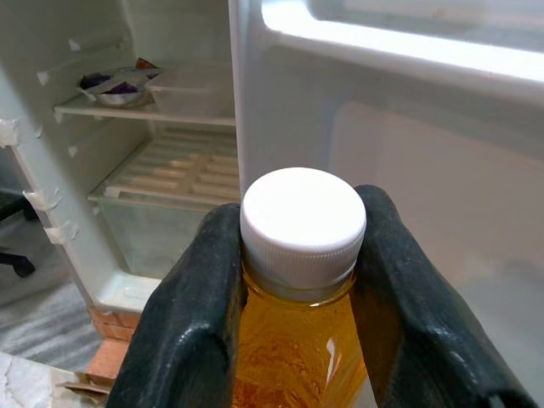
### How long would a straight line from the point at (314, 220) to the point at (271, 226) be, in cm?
Looks like 0.9 cm.

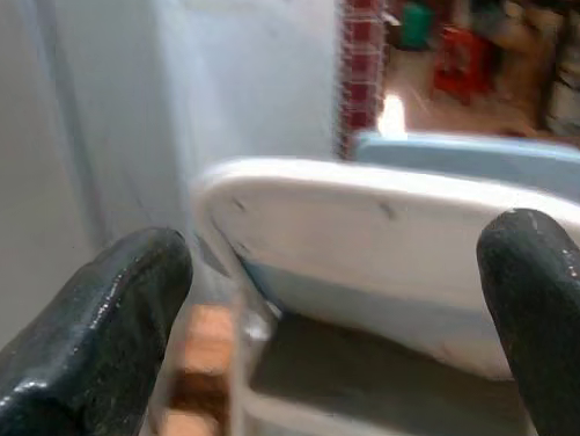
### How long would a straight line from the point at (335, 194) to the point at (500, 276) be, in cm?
Looks like 27.0 cm.

